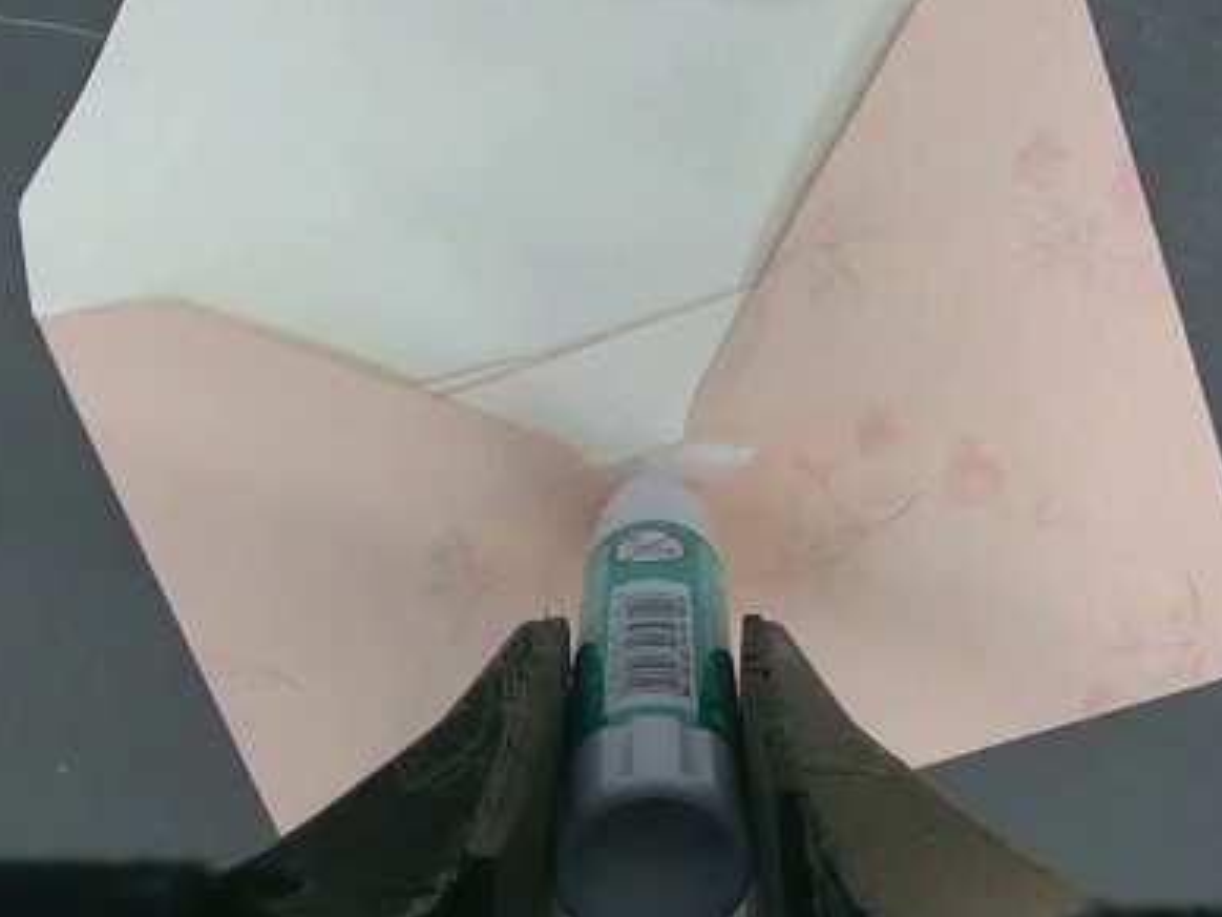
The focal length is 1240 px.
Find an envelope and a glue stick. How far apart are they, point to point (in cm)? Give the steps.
Envelope: at (433, 212), depth ≈ 18.3 cm
Glue stick: at (650, 842), depth ≈ 11.5 cm
Offset in the image plane ≈ 8.1 cm
Depth offset = 18.3 - 11.5 = 6.8 cm
Total distance = √(offset in the image plane² + depth offset²) = √(8.1² + 6.8²) = 10.6 cm
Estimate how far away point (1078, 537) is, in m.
0.18
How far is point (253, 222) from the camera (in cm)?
18.7
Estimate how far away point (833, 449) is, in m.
0.18
